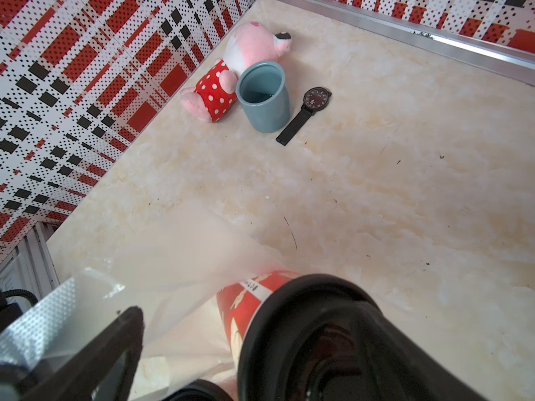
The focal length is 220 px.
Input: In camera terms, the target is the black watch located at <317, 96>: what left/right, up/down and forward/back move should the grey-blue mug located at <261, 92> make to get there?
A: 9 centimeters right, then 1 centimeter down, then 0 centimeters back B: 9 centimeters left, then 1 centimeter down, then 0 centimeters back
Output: A
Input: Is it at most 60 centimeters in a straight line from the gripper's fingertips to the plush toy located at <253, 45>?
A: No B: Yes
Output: B
